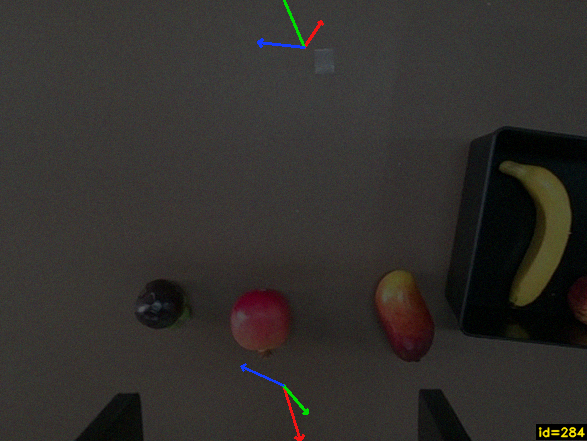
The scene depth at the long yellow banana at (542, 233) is 57.7 centimeters.
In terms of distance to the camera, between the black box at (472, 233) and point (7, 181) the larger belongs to point (7, 181).
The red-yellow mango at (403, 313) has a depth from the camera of 57.7 centimeters.
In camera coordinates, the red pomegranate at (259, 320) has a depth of 57.6 centimeters.
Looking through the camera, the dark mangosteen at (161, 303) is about 58.8 centimeters away.
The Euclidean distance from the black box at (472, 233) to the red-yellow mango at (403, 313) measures 13.0 centimeters.
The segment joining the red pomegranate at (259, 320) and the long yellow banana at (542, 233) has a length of 37.2 centimeters.
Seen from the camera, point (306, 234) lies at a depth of 62.3 centimeters.
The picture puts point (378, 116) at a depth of 59.4 centimeters.
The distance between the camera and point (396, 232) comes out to 61.9 centimeters.
